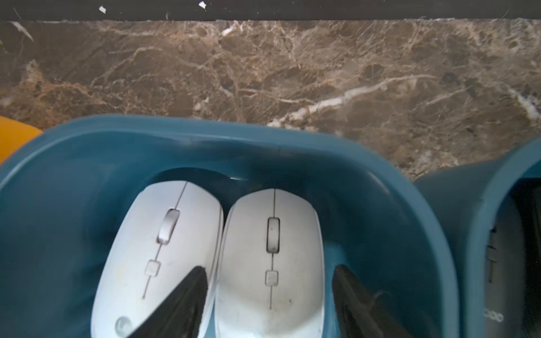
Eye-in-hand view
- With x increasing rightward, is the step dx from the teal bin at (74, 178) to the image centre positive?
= yes
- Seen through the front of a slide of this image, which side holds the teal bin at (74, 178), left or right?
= left
